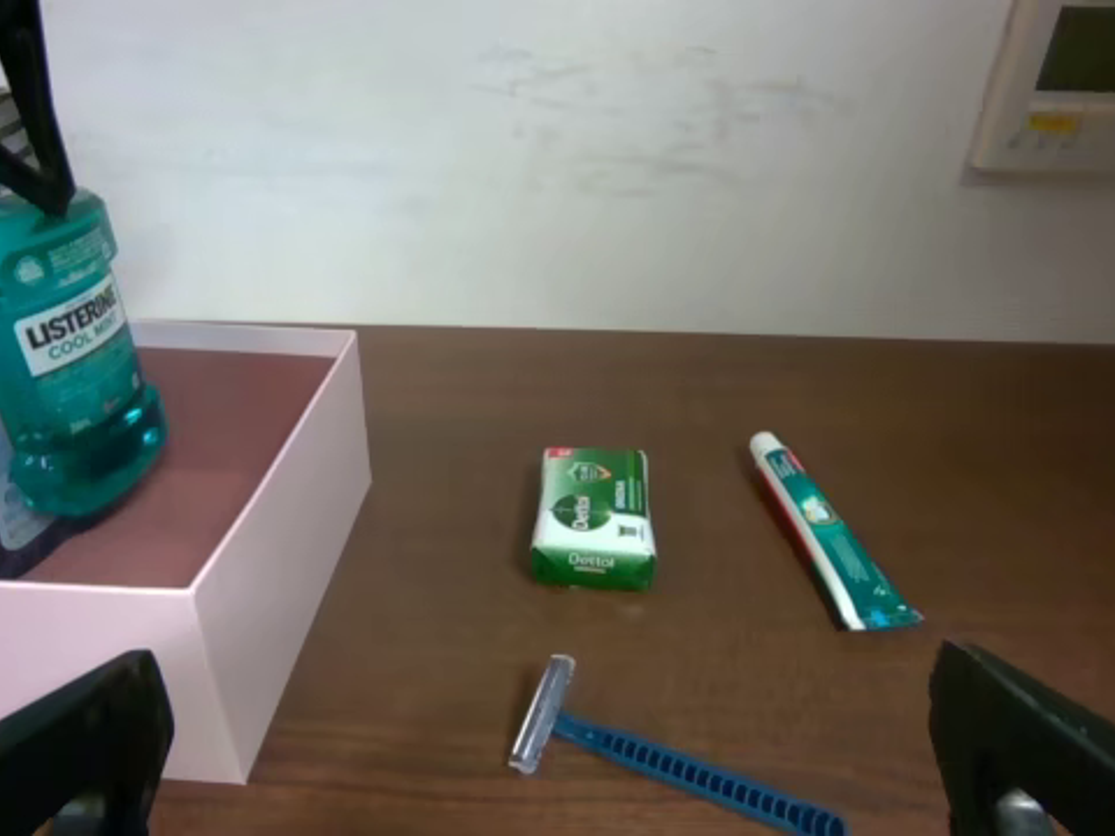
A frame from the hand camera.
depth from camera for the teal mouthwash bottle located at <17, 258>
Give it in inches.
11.0 inches
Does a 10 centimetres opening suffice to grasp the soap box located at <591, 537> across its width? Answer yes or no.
yes
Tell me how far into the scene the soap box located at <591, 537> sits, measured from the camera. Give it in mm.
347 millimetres
